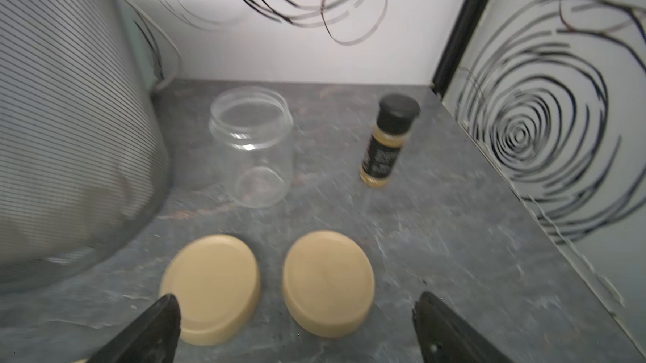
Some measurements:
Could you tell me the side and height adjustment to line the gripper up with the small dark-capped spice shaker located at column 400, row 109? Right 4.0 inches, up 1.0 inches.
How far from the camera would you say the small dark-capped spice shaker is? 9.7 inches.
